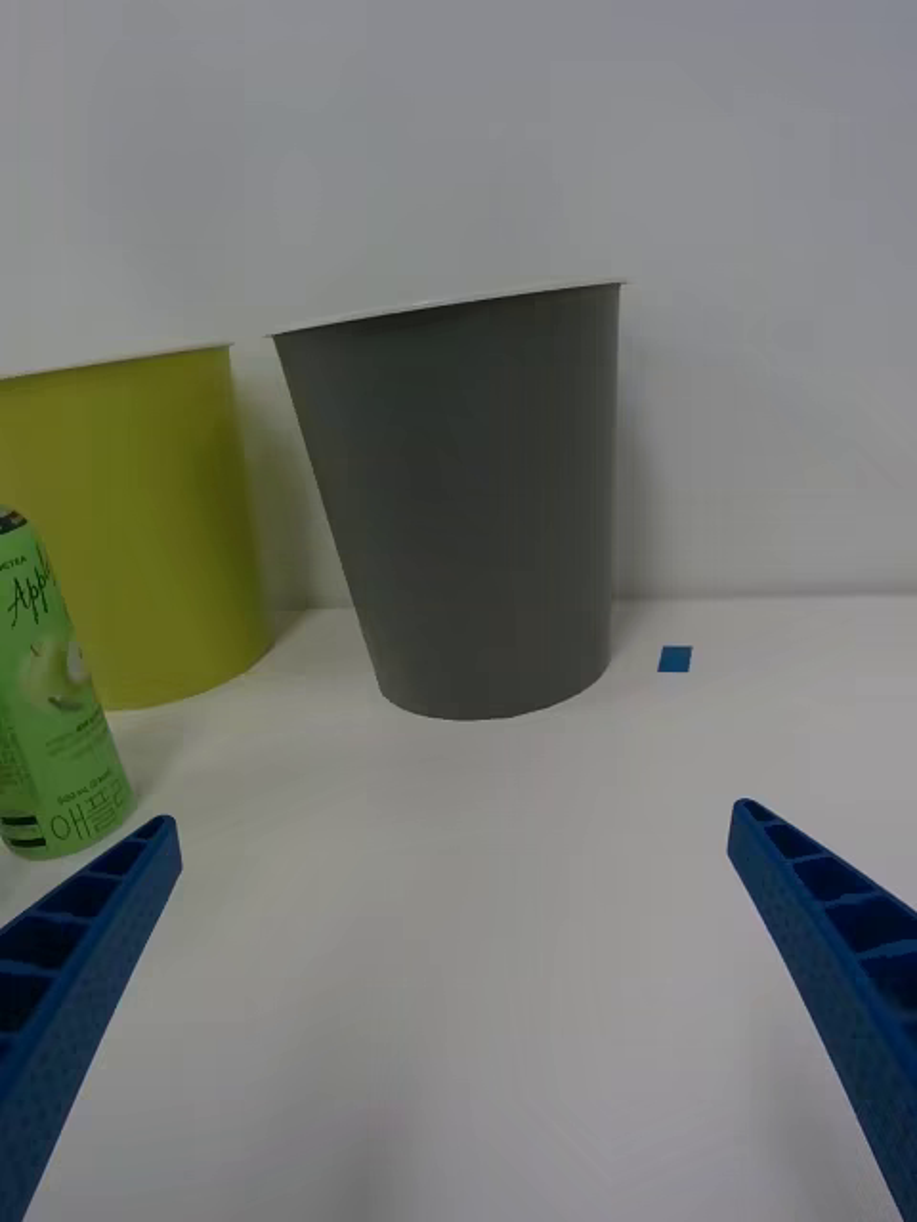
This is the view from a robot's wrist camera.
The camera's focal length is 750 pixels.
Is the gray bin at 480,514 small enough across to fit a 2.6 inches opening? No.
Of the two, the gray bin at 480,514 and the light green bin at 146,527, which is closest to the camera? The gray bin.
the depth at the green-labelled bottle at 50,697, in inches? 13.8 inches.
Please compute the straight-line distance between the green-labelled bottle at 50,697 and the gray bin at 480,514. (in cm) 22.6 centimeters.
